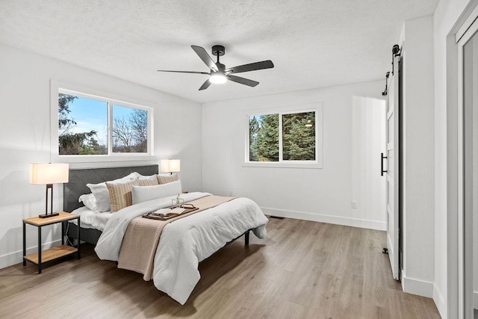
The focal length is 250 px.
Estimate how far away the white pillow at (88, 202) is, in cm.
342.8
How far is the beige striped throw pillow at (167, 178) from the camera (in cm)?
415.0
